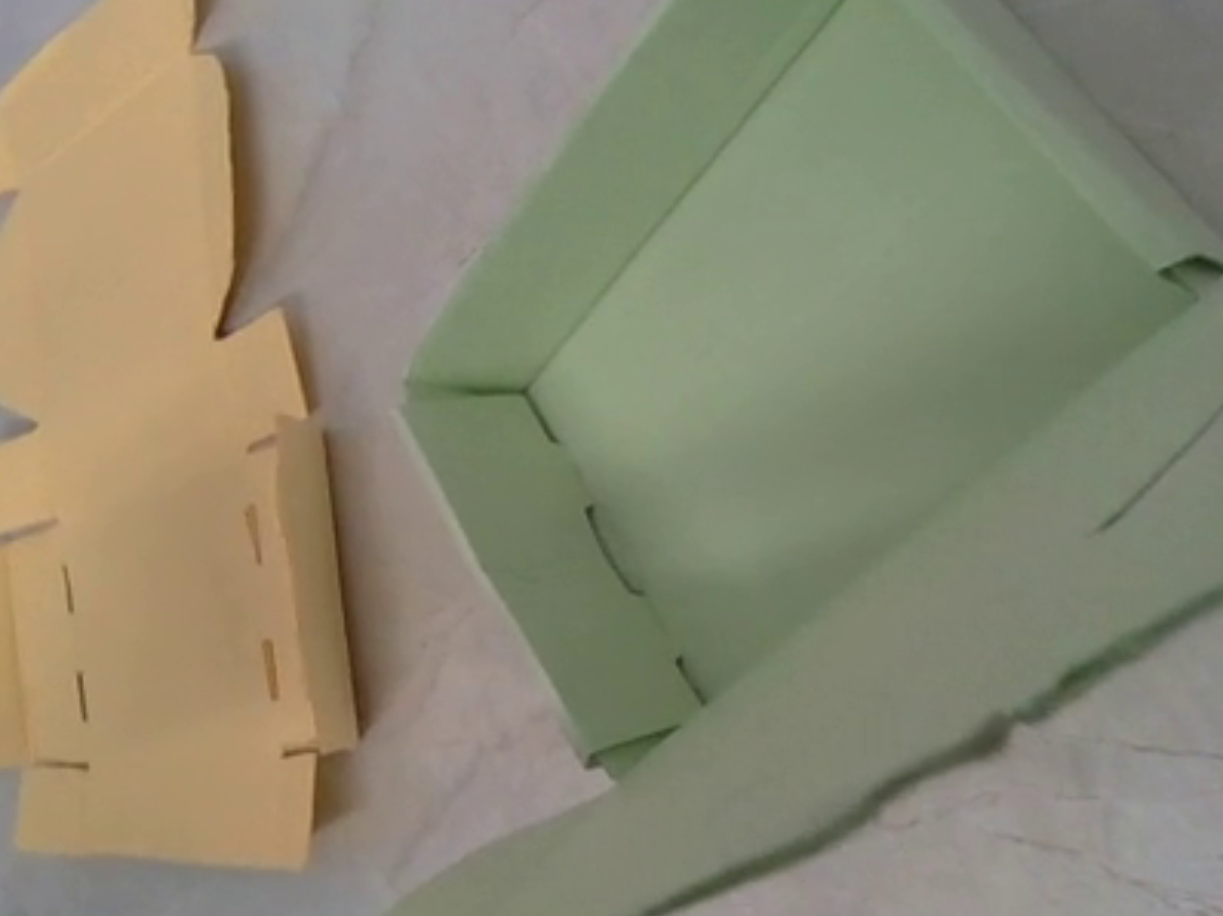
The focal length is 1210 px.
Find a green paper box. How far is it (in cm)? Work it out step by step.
Pixel: (837, 241)
Opposite edges: (465, 534), (1027, 37)
Size in the image = √((1027 − 465)² + (534 − 37)²) = 750 px
Actual size ≈ 15.2 cm
Distance from the camera = focal length × actual size / size in the image = 1210 × 15.2 / 750 = 24.5 cm
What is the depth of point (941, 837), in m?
0.248
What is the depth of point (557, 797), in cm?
32.0
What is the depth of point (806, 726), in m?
0.267
